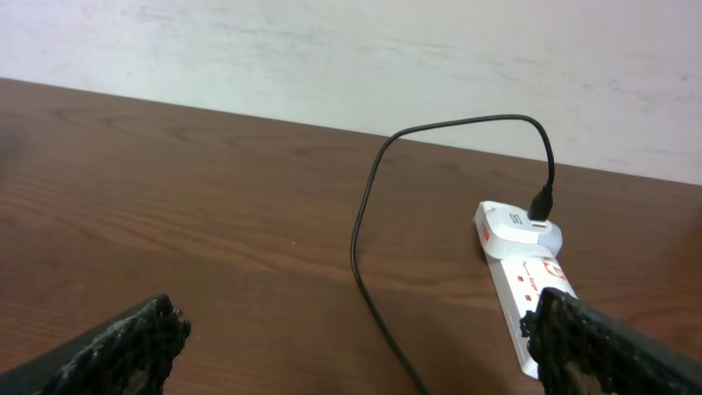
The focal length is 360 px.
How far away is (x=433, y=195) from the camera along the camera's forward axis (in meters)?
0.461

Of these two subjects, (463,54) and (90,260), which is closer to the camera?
(90,260)

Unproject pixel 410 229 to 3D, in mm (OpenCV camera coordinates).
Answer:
(70, 38, 398)

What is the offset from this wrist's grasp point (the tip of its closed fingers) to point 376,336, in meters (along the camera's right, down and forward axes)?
(0.023, 0.075, 0.184)

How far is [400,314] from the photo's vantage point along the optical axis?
0.299m

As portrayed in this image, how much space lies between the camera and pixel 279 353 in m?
0.258

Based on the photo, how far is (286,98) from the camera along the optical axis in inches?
23.88

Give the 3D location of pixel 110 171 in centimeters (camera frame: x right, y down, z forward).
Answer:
(-29.7, -3.0, 44.1)

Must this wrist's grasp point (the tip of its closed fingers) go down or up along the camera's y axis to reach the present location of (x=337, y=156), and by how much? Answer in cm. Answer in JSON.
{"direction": "up", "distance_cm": 9.3}

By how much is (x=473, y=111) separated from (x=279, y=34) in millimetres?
332

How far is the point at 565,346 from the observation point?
75 millimetres

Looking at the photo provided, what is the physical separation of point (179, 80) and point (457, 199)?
0.506 metres

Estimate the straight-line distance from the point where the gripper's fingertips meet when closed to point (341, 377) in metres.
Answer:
0.179

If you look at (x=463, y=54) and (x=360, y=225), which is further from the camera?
(x=463, y=54)

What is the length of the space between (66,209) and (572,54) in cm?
67.6

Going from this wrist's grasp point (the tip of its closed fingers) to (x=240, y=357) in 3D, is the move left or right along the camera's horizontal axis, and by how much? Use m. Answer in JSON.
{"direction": "left", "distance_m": 0.076}

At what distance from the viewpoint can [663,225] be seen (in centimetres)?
47.4

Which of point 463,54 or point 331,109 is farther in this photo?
point 331,109

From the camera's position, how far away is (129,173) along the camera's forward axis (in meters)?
0.442

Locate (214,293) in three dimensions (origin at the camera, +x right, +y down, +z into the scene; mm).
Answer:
(-112, 82, 297)

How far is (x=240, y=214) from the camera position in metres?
0.392

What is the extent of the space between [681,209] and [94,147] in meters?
0.847

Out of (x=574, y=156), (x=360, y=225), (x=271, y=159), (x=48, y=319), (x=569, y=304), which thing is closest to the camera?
(x=569, y=304)

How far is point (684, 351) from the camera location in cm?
30.5

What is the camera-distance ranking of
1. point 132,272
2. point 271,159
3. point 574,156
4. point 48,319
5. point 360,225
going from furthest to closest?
point 574,156 > point 271,159 > point 360,225 > point 132,272 > point 48,319

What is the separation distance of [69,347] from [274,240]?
0.293m

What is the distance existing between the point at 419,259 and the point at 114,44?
2.017 ft
